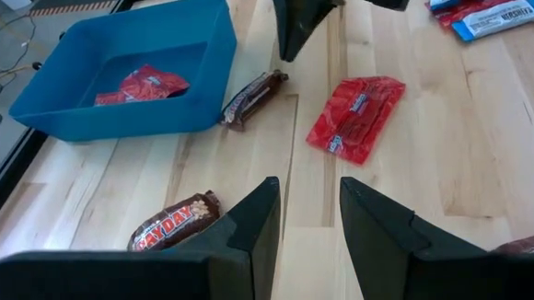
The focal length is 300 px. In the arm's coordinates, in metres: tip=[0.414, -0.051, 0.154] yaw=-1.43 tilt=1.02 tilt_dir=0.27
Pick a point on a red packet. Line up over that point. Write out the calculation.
Red packet: pixel (361, 103)
Going straight down, the gripper lands at: (340, 282)
Gap right in the picture ≈ 0.042 m
Gap up in the picture ≈ 0.164 m
Picture right, in the arm's axes = (cos(yaw), sin(yaw)) = (cos(-1.43), sin(-1.43)) = (0.140, -0.990)
Picture up, in the arm's axes = (-sin(yaw), cos(yaw)) = (0.990, 0.140)
Move = gap right · picture right + gap up · picture up = 0.042 · (0.140, -0.990) + 0.164 · (0.990, 0.140) = (0.168, -0.019) m
Goal = tip + move = (0.414, -0.051) + (0.168, -0.019) = (0.582, -0.070) m
Distance to move = √(0.168² + (-0.019)²) = 0.169 m
Already lined up (within 0.02 m)? 0.169 ≥ 0.02, so no
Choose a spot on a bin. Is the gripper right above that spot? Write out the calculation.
Bin: pixel (175, 36)
Going straight down, the gripper lands at: (340, 282)
Gap right in the picture ≈ -0.203 m
Gap up in the picture ≈ 0.343 m
Picture right, in the arm's axes = (cos(yaw), sin(yaw)) = (cos(-1.43), sin(-1.43)) = (0.140, -0.990)
Picture up, in the arm's axes = (-sin(yaw), cos(yaw)) = (0.990, 0.140)
Move = gap right · picture right + gap up · picture up = -0.203 · (0.140, -0.990) + 0.343 · (0.990, 0.140) = (0.311, 0.249) m
Goal = tip + move = (0.414, -0.051) + (0.311, 0.249) = (0.725, 0.198) m
Distance to move = √(0.311² + 0.249²) = 0.398 m
Lined up (within 0.02 m)? 0.398 ≥ 0.02, so no
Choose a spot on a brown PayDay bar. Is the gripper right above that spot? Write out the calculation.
Brown PayDay bar: pixel (185, 218)
Going straight down, the gripper lands at: (340, 282)
Gap right in the picture ≈ -0.129 m
Gap up in the picture ≈ 0.054 m
Picture right, in the arm's axes = (cos(yaw), sin(yaw)) = (cos(-1.43), sin(-1.43)) = (0.140, -0.990)
Picture up, in the arm's axes = (-sin(yaw), cos(yaw)) = (0.990, 0.140)
Move = gap right · picture right + gap up · picture up = -0.129 · (0.140, -0.990) + 0.054 · (0.990, 0.140) = (0.035, 0.135) m
Goal = tip + move = (0.414, -0.051) + (0.035, 0.135) = (0.449, 0.084) m
Distance to move = √(0.035² + 0.135²) = 0.139 m
Lined up (within 0.02 m)? 0.139 ≥ 0.02, so no
